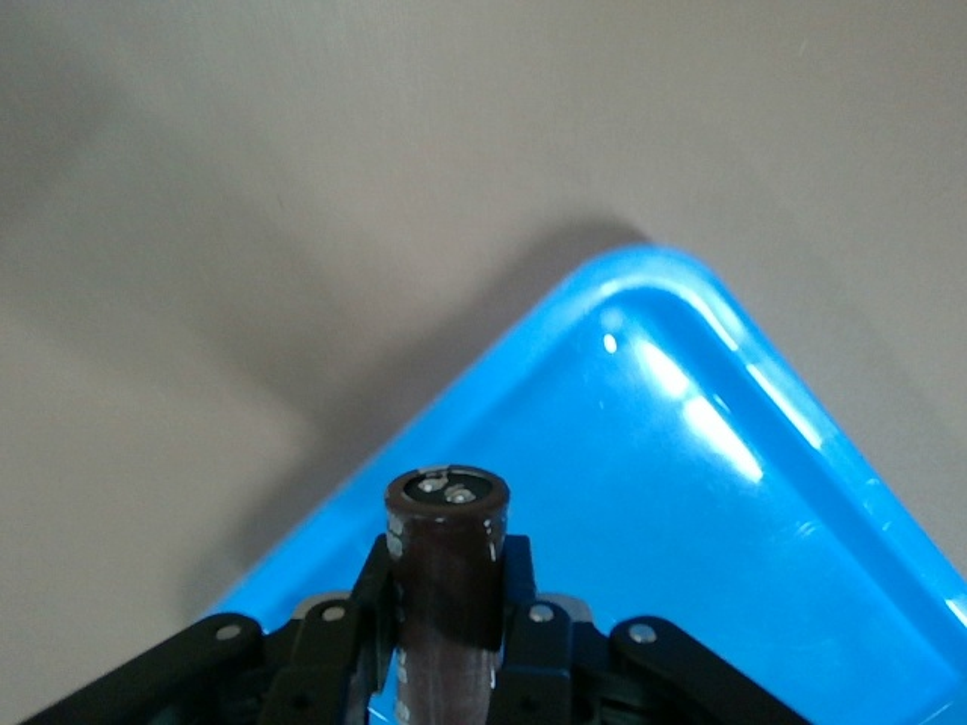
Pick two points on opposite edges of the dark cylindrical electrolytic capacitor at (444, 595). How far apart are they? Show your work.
Real span: about 2.4 cm
Opposite edges: (398, 595), (500, 595)
Apparent span = 500 - 398 = 102 px
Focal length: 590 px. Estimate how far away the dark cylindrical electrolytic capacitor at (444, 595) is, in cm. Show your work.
Depth = focal length * real span / apparent span = 590 * 2.4 / 102 = 13.9 cm
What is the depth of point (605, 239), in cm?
22.1
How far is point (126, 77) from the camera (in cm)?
19.6
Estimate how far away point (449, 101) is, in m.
0.204
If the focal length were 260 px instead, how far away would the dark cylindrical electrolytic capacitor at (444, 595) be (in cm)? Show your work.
Depth = focal length * real span / apparent span = 260 * 2.4 / 102 = 6.1 cm
